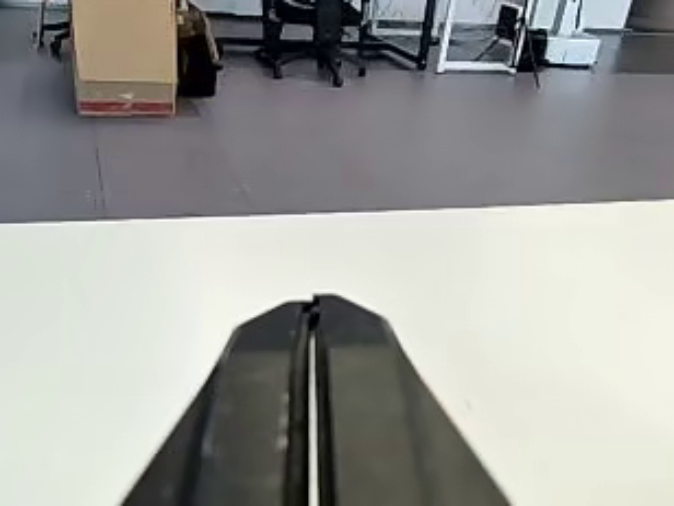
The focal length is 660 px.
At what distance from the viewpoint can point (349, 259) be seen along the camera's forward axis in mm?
455

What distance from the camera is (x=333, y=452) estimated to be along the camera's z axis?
0.216 feet

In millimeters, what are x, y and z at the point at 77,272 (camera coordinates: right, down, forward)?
(-158, 12, 405)

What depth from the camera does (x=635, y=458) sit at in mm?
319

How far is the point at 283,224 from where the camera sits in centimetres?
49.0

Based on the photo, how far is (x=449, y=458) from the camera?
6.7 centimetres

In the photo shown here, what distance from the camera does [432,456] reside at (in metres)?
0.067

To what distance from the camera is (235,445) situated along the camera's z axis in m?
0.067

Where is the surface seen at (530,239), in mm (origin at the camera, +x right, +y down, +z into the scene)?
(151, -10, 517)

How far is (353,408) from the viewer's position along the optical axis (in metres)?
0.071

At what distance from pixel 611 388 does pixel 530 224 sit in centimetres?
20.1

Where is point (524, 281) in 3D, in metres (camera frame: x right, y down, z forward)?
(0.129, 0.020, 0.459)

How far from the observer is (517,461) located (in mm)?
312
